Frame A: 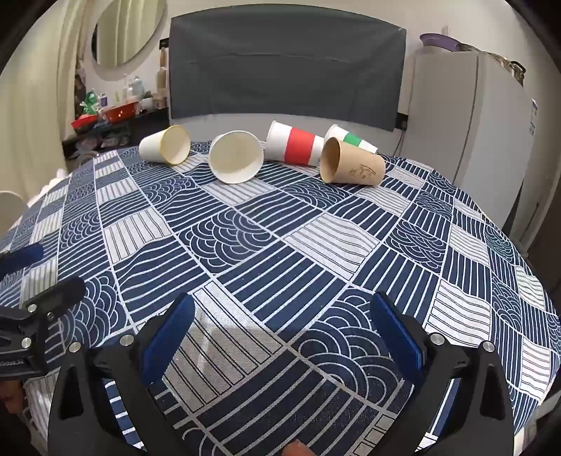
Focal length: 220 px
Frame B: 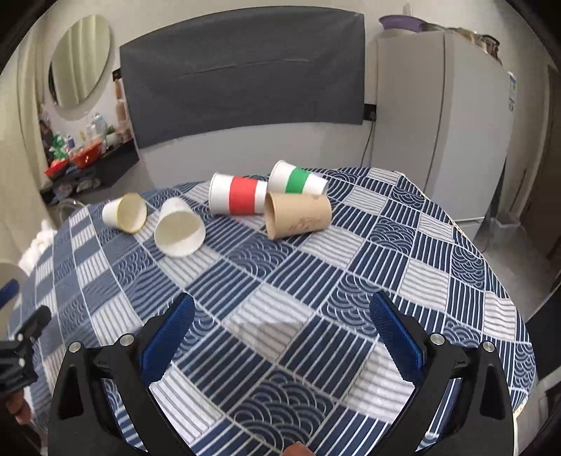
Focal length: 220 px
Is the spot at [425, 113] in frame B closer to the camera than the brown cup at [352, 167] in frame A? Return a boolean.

false

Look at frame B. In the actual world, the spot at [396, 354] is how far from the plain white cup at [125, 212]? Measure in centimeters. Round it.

43 cm

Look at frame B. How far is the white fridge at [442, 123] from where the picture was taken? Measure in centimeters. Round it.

47 cm

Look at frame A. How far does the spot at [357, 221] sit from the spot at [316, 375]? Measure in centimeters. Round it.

17 cm

